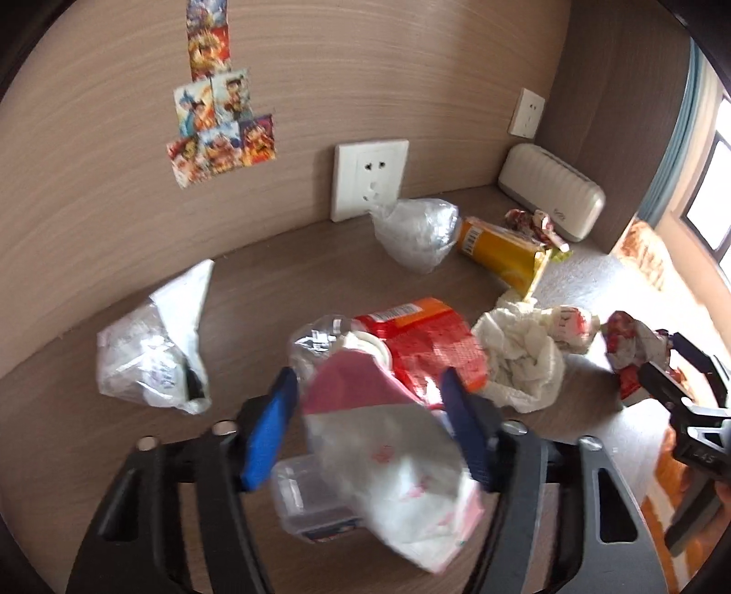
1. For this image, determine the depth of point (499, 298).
235 millimeters
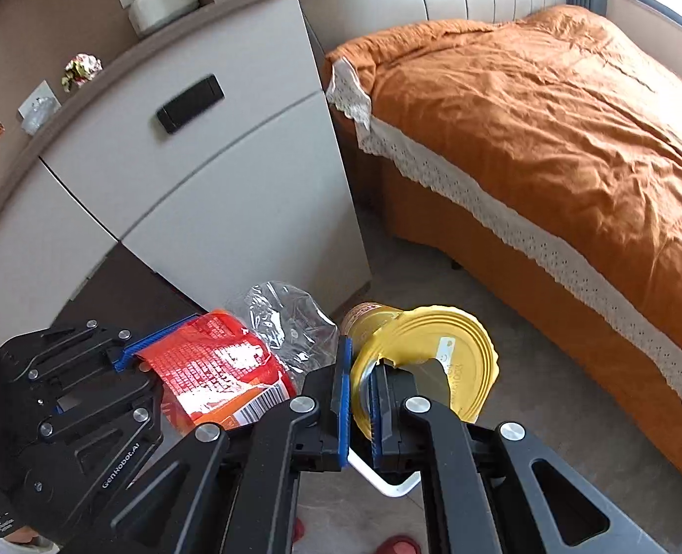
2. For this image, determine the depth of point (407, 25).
502 millimeters
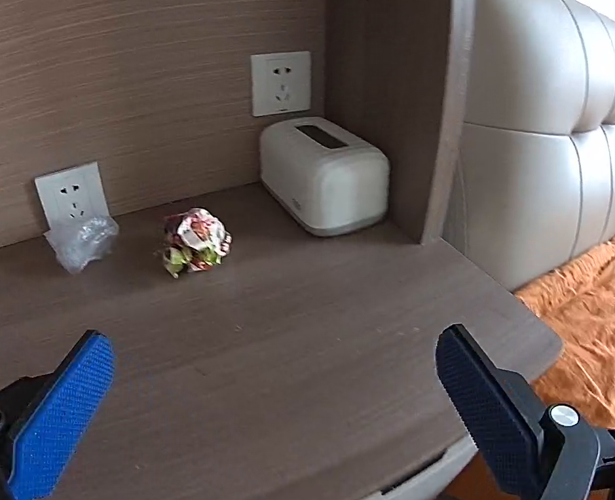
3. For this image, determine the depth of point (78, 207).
454 millimeters
